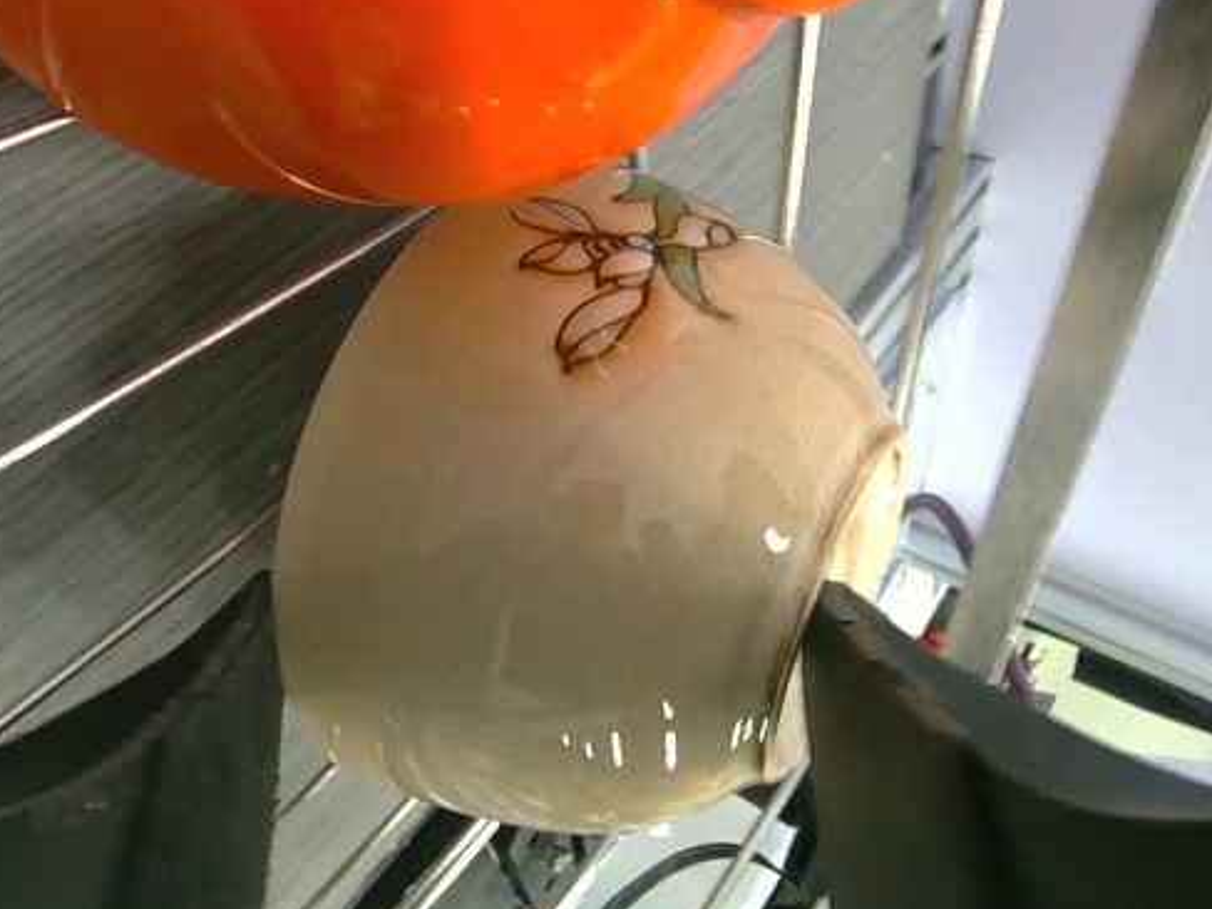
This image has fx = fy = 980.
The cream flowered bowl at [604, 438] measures 0.070m across.
